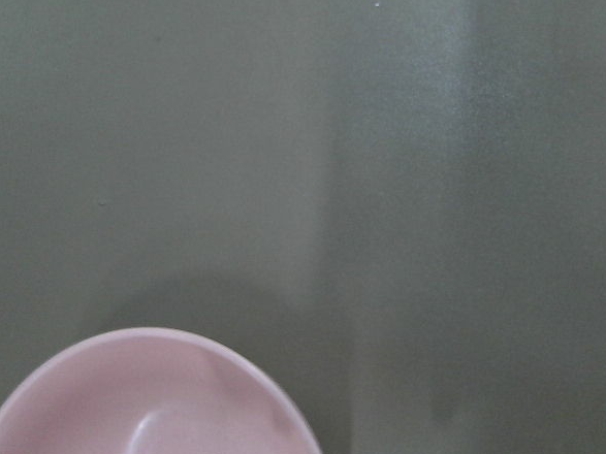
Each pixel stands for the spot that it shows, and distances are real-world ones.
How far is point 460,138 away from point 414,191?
1.26 inches

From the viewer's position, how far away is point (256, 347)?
214 mm

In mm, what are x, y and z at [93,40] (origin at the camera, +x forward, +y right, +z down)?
(269, -117, -104)

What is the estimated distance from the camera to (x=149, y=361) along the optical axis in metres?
0.183

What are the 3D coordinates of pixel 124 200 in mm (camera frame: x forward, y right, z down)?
(243, -90, -13)

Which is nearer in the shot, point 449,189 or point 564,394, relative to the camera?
point 564,394

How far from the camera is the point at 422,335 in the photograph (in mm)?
200

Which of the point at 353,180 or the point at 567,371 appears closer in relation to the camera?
the point at 567,371

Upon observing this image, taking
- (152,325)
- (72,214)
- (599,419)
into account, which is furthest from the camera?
(72,214)

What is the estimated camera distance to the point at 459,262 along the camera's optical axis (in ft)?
0.668

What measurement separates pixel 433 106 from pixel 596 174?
0.247 feet

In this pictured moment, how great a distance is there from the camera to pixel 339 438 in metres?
0.198

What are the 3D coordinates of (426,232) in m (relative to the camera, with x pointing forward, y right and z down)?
(0.209, 0.055, 0.002)

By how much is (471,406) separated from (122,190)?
0.191 meters

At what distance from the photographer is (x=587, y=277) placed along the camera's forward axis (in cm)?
19.2

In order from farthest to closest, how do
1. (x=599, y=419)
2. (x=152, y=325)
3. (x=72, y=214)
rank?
(x=72, y=214) > (x=152, y=325) > (x=599, y=419)

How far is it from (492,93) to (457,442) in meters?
0.152

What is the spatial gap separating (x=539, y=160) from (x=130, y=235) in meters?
0.194

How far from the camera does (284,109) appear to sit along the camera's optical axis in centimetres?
23.6

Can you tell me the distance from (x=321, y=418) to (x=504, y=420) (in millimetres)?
73

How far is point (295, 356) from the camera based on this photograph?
0.209 meters

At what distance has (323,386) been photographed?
20.4 centimetres

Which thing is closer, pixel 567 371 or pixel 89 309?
pixel 567 371
